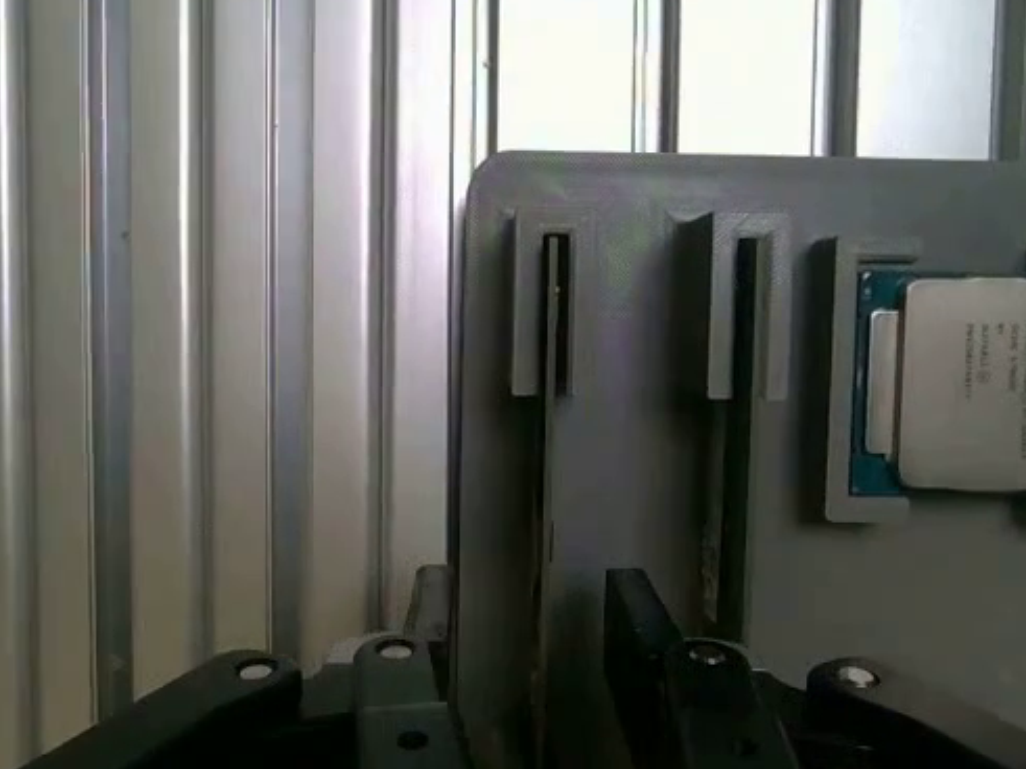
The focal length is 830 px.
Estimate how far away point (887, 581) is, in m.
0.176
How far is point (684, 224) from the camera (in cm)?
17.3
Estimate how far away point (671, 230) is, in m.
0.174
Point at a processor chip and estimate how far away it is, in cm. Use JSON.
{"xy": [995, 347], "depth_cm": 16.0}
